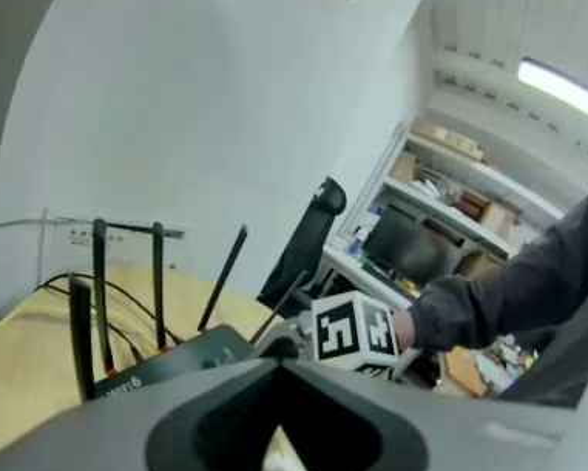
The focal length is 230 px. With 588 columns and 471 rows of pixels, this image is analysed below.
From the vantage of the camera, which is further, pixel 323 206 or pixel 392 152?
pixel 392 152

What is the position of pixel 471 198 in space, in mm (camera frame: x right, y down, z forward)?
(1906, -422, 2212)

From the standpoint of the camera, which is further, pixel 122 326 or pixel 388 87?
pixel 388 87

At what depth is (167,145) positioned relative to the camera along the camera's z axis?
41.0 centimetres

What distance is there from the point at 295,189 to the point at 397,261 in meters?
1.143

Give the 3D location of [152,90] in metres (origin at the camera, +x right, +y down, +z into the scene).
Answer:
(-0.242, -0.260, 0.334)

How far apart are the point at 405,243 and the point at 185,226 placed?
1515mm

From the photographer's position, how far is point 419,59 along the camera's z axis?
1478 mm

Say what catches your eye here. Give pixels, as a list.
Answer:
- ceiling lamp (573, 93)

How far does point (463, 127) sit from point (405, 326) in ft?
8.769

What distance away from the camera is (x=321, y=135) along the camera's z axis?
77.4cm

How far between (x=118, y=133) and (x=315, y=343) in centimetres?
44.9

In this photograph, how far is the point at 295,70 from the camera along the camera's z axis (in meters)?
0.547

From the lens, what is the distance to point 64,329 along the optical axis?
219 millimetres

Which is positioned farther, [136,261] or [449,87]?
[449,87]

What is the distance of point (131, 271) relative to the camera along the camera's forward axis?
16.54 inches

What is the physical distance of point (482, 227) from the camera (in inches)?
60.24

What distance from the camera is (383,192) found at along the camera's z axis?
2172 millimetres
